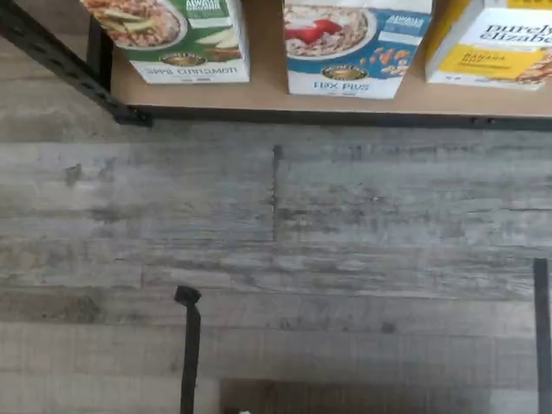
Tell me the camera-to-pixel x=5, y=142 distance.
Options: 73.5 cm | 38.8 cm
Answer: 73.5 cm
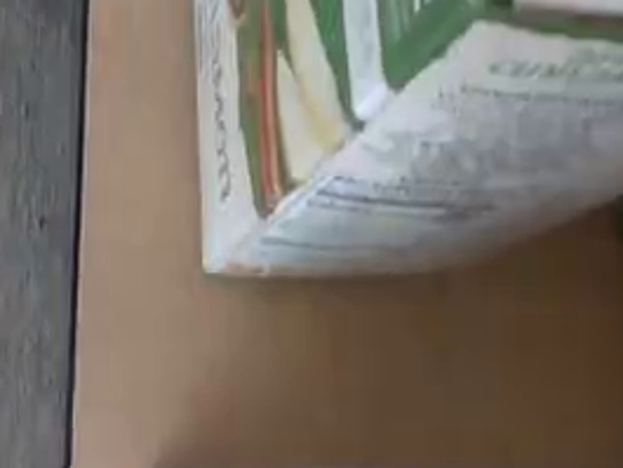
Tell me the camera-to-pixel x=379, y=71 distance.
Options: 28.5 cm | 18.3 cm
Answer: 18.3 cm
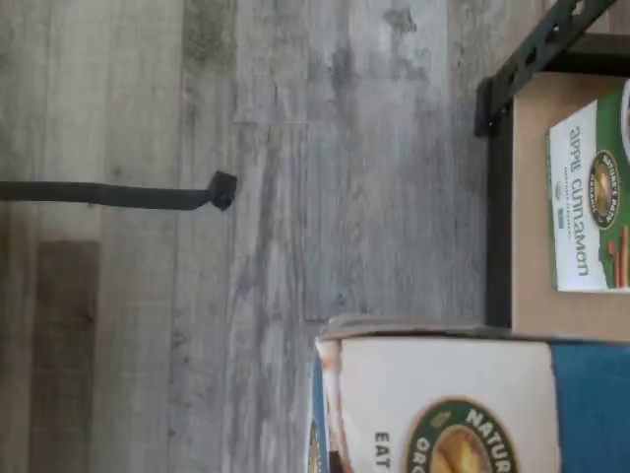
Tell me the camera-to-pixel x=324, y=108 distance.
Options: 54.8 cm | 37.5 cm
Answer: 54.8 cm
